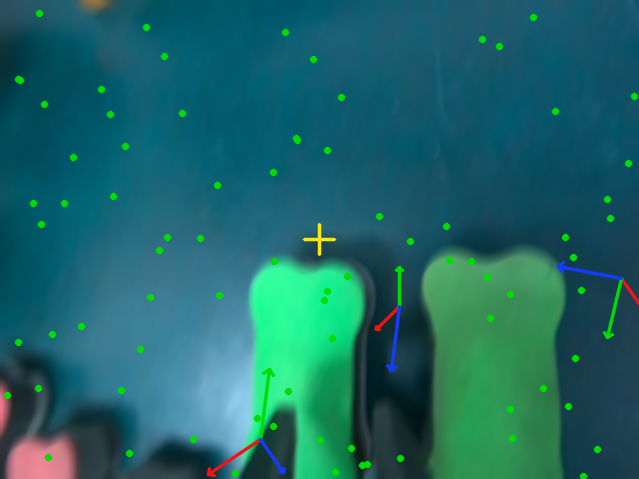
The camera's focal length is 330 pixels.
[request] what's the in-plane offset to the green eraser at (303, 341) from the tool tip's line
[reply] Left: 1.0 centimetres / up: 2.0 centimetres.
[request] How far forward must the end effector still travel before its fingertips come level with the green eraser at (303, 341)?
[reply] 1.3 centimetres.
